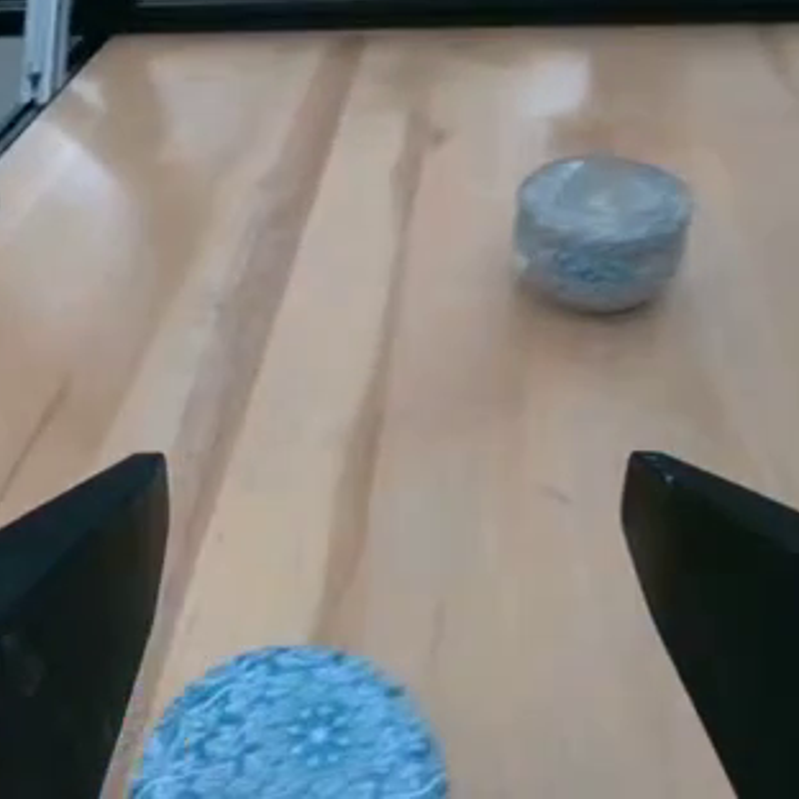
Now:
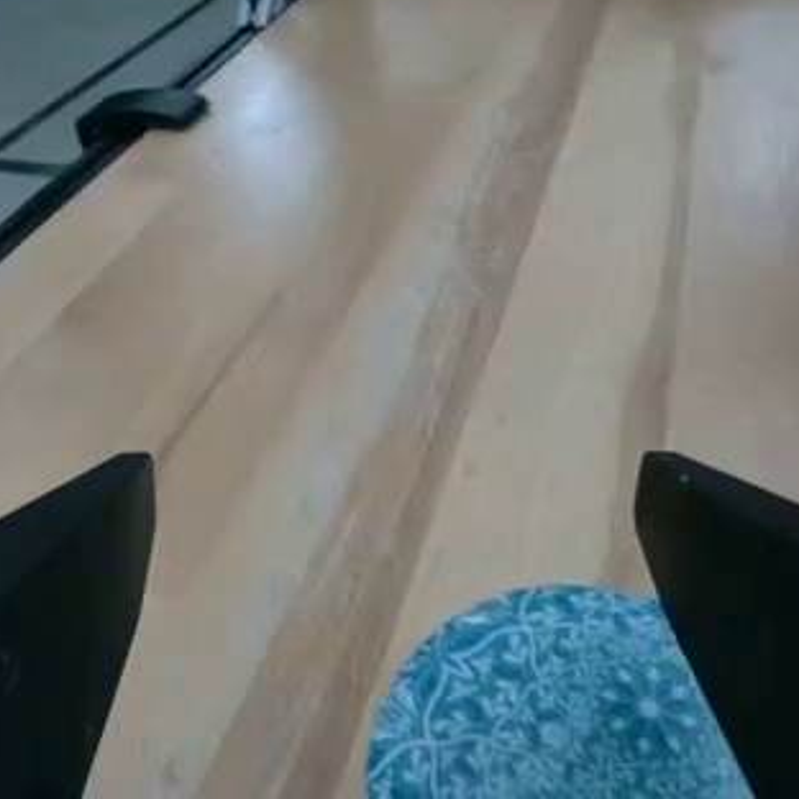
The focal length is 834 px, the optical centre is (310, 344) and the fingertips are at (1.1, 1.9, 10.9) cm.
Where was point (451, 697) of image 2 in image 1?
[186, 743]
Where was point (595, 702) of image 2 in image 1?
[283, 735]
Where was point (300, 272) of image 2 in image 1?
[84, 363]
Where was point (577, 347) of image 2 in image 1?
[309, 419]
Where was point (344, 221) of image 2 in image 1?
[122, 310]
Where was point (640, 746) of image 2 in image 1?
[310, 763]
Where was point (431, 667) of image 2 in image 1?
[175, 721]
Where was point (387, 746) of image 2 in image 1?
[141, 784]
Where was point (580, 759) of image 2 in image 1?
[269, 777]
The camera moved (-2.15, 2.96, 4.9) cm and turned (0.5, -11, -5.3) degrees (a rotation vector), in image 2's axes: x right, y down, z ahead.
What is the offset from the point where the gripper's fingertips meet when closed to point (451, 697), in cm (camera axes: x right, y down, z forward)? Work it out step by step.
In image 1: (186, 743)
Lens distortion: small
With the camera's turn undone = (186, 743) rotated by (-0.5, 11, 5.3) degrees = (310, 741)
Shift in x = 310 - 451 = -141 px
Pixels from centre = 310 - 310 = 0 px
Depth = (focal length × move right - pixels from centre × move ahead) / shift = (834 × (-2.15) - 0 × 4.9) / (-141) = (-1793.1 - 0) / (-141) = -1793.1 / (-141) = 12.7 cm
Right of the camera = (x - centre x) × depth / focal length = (451 - 310) × 12.7 / 834 = 2.1 cm
Down from the camera = (y - centre y) × depth / focal length = (697 - 344) × 12.7 / 834 = 5.4 cm
Offset = (right, down, depth) - fingertips = (2.1, 5.4, 12.7) - (1.1, 1.9, 10.9) = (1.0, 3.5, 1.8) cm
Would closing now pinch that exact spot? no
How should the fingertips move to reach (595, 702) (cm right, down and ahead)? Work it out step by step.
In image 1: (283, 735)
Lens distortion: small
With the camera's turn undone = (283, 735) rotated by (-0.5, 11, 5.3) degrees = (407, 750)
Shift in x = 407 - 595 = -188 px
Pixels from centre = 407 - 310 = 97 px
Depth = (focal length × move right - pixels from centre × move ahead) / shift = (834 × (-2.15) - 97 × 4.9) / (-188) = (-1793.1 - 475.3) / (-188) = -2268.4 / (-188) = 12.1 cm
Right of the camera = (x - centre x) × depth / focal length = (595 - 310) × 12.1 / 834 = 4.1 cm
Down from the camera = (y - centre y) × depth / focal length = (702 - 344) × 12.1 / 834 = 5.2 cm
Offset = (right, down, depth) - fingertips = (4.1, 5.2, 12.1) - (1.1, 1.9, 10.9) = (3.0, 3.3, 1.2) cm
Would closing now pinch that exact spot? no
